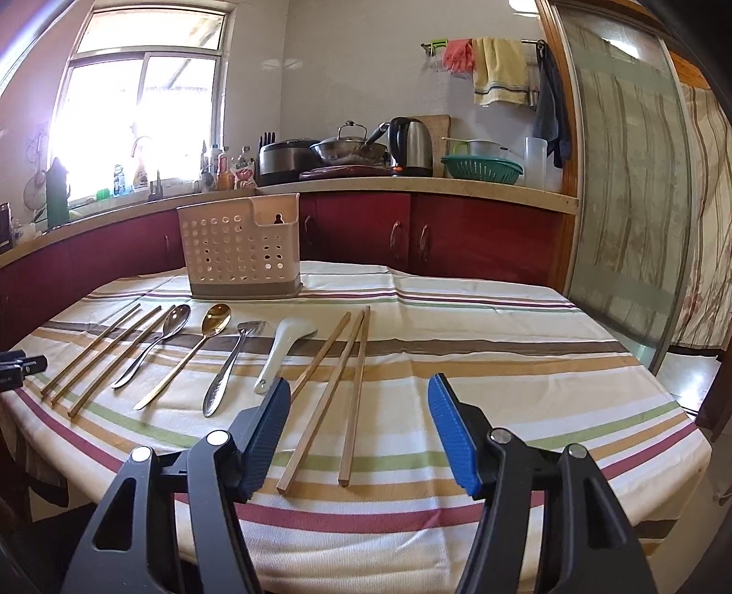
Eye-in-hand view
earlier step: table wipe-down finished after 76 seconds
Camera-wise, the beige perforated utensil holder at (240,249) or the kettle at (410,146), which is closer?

the beige perforated utensil holder

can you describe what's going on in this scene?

it's a kitchen with a table covered by a striped cloth, with chopsticks, spoons and a fork laid out in front of a perforated plastic holder. behind it there's a counter with dark red cabinets, holding pots, a kettle and a basket. a bright window is on the left and a sliding glass door is on the right.

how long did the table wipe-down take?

76 seconds

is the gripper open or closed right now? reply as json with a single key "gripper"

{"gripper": "open"}

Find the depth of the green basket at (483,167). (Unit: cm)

75.8 cm

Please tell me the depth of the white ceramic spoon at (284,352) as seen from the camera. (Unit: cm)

24.7 cm

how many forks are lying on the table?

there's one fork on the table.

